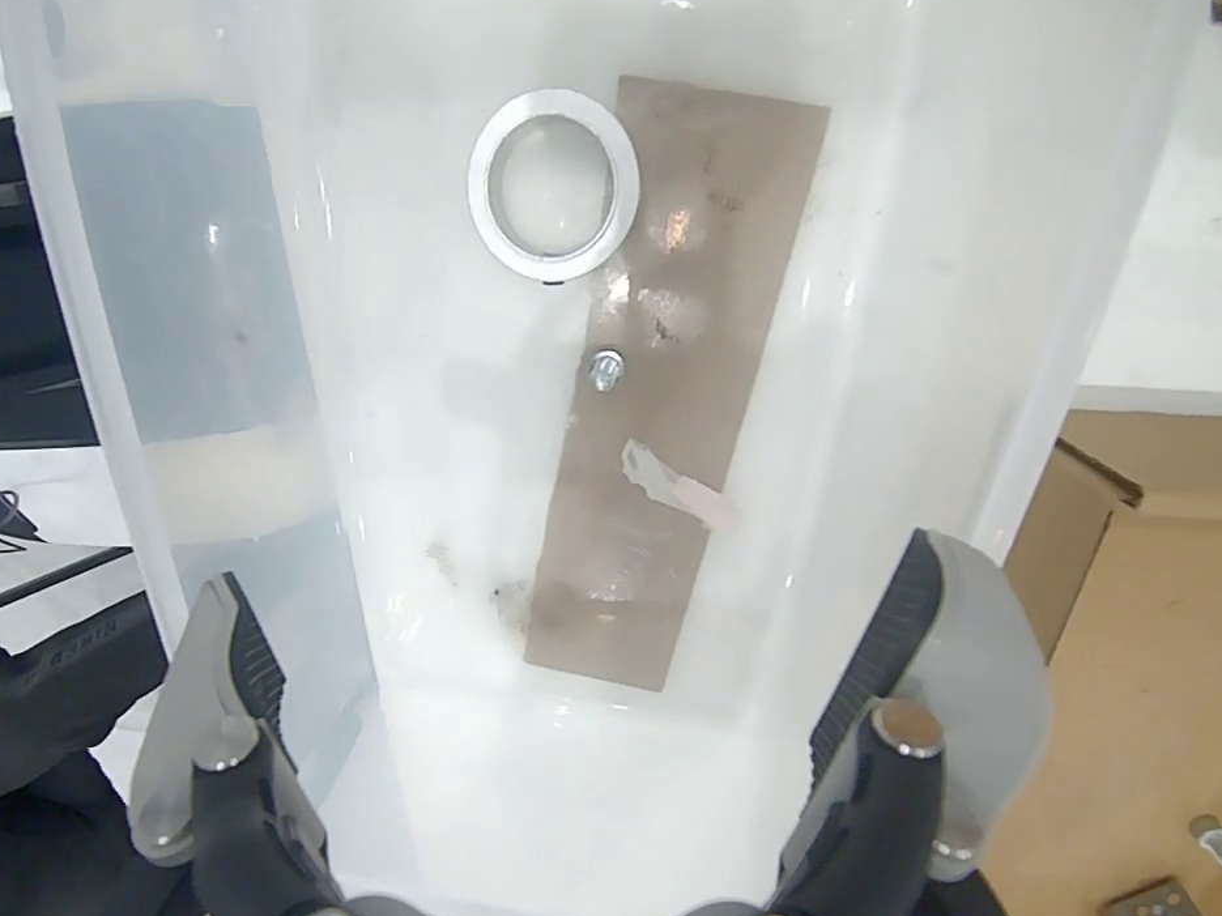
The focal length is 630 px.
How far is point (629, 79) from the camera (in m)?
0.174
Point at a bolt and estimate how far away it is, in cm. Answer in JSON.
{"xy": [609, 370], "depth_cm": 21.3}
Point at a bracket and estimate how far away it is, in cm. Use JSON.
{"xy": [1154, 915], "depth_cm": 27.7}
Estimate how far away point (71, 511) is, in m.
0.714
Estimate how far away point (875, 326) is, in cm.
19.7
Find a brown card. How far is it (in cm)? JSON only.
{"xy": [719, 309], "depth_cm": 20.0}
